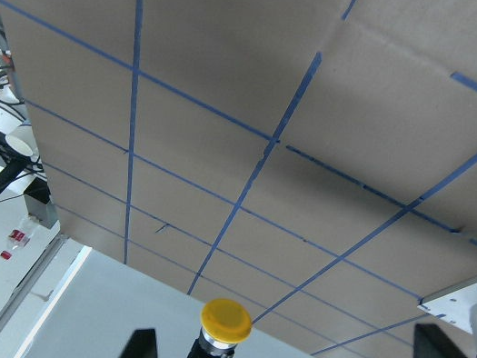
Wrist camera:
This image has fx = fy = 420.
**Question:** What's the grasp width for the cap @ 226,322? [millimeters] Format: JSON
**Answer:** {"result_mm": 47}

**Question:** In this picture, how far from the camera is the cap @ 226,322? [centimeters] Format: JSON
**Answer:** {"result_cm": 38.6}

